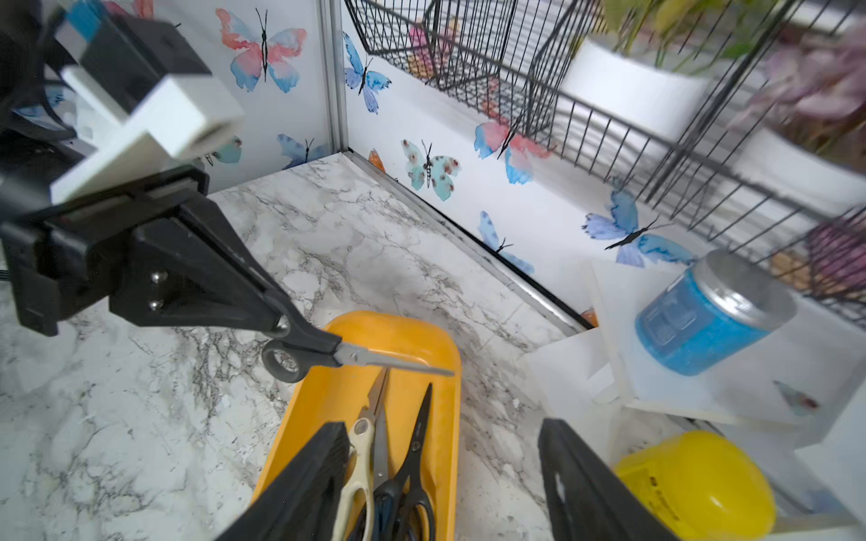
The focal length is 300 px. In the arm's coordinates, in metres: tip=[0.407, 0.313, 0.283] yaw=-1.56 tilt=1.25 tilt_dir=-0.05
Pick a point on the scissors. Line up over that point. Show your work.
Scissors: pixel (395, 508)
Where the gripper would land: (388, 539)
Error right in the image ≈ 0.003 m
Error up in the image ≈ 0.018 m
Image right, in the arm's axes = (cos(yaw), sin(yaw)) = (cos(-1.56), sin(-1.56)) = (0.011, -1.000)
Image up, in the arm's axes = (-sin(yaw), cos(yaw)) = (1.000, 0.011)
Move = error right · image right + error up · image up = 0.003 · (0.011, -1.000) + 0.018 · (1.000, 0.011) = (0.018, -0.003) m
Target = tip + move = (0.407, 0.313) + (0.018, -0.003) = (0.425, 0.310) m
Length of the move = √(0.018² + (-0.003)²) = 0.018 m
Lined up to begin with (within 0.02 m)? 0.018 < 0.02, so yes
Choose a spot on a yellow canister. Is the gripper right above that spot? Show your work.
Yellow canister: pixel (693, 478)
Where the gripper would land: (388, 539)
Error right in the image ≈ 0.229 m
Error up in the image ≈ 0.029 m
Image right, in the arm's axes = (cos(yaw), sin(yaw)) = (cos(-1.56), sin(-1.56)) = (0.011, -1.000)
Image up, in the arm's axes = (-sin(yaw), cos(yaw)) = (1.000, 0.011)
Move = error right · image right + error up · image up = 0.229 · (0.011, -1.000) + 0.029 · (1.000, 0.011) = (0.032, -0.229) m
Target = tip + move = (0.407, 0.313) + (0.032, -0.229) = (0.439, 0.084) m
Length of the move = √(0.032² + (-0.229)²) = 0.231 m
Lined up (within 0.02 m)? 0.231 ≥ 0.02, so no
